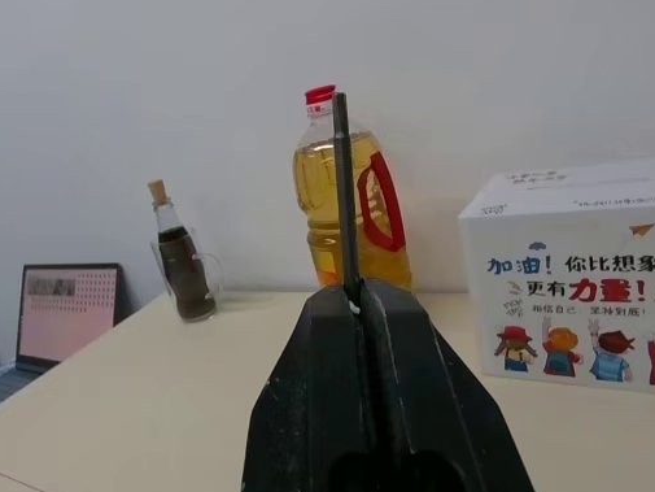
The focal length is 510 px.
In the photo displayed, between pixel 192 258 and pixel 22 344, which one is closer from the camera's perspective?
pixel 192 258

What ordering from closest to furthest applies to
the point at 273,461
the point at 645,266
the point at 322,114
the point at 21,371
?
the point at 273,461 < the point at 645,266 < the point at 322,114 < the point at 21,371

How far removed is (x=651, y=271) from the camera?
0.367 m

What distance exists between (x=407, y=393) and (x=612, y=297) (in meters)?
0.380

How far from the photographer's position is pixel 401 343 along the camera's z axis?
0.239ft

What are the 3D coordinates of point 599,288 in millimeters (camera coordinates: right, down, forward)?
(203, 32, 389)

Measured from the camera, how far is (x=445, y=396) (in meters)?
0.065

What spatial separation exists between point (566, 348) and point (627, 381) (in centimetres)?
4.8

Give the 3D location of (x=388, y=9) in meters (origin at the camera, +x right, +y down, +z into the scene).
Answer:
(0.063, -0.245, 0.534)

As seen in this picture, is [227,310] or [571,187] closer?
[571,187]

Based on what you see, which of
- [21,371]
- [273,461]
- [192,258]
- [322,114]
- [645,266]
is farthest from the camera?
[21,371]

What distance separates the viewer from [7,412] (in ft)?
2.025

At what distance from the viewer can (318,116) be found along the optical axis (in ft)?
1.631

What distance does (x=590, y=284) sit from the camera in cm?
39.0

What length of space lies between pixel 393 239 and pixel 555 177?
0.157m

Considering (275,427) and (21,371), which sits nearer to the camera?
(275,427)

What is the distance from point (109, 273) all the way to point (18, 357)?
1.217ft

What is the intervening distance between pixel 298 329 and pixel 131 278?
922mm

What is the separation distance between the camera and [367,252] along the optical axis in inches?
20.50

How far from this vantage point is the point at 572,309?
0.404 m

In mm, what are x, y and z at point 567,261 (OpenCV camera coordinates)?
(180, 12, 392)

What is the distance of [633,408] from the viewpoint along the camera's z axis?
390 mm

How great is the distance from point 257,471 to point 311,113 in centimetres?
46.6
